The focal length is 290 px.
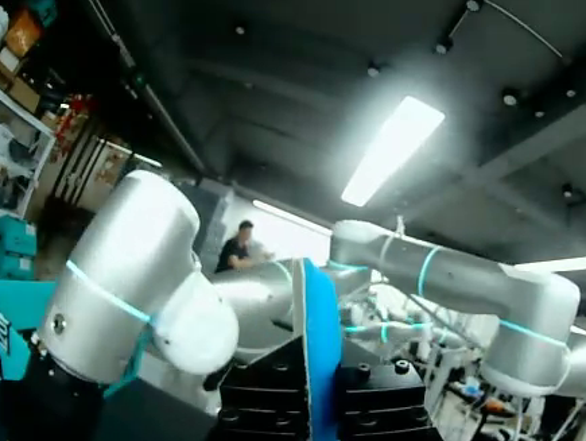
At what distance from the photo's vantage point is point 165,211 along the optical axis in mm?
235

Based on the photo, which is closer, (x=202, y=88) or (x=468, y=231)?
(x=202, y=88)

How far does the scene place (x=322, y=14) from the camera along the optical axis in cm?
165.6

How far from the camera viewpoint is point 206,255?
2168 mm

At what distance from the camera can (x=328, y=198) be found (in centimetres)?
467.2

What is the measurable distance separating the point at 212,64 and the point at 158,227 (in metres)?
3.024

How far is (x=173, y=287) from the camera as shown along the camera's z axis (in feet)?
0.824

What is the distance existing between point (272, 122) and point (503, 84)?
2.530 metres

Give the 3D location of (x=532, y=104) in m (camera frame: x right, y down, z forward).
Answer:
(1.714, -0.900, 1.404)

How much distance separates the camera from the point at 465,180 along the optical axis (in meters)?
2.454

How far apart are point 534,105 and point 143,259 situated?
2382mm

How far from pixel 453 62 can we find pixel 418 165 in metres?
1.439

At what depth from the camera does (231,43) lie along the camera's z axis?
226.6cm

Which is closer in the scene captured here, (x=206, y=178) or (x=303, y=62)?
(x=303, y=62)

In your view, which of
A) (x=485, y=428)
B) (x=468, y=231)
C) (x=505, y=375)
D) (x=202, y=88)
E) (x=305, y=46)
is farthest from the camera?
(x=468, y=231)

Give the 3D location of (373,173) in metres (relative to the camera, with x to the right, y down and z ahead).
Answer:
(0.680, -0.406, 2.335)

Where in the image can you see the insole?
(317, 418)

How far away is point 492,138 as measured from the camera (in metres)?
1.951
